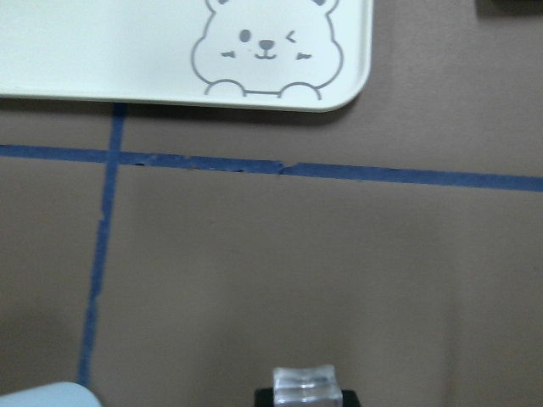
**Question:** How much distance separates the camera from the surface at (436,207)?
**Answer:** 26.5 centimetres

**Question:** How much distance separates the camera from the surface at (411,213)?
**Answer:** 26.6 centimetres

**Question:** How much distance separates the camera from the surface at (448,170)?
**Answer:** 26.8 centimetres

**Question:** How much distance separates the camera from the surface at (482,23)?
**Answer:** 27.9 centimetres

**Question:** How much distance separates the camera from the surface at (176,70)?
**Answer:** 29.9 centimetres

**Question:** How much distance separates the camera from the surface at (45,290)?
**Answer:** 28.8 centimetres

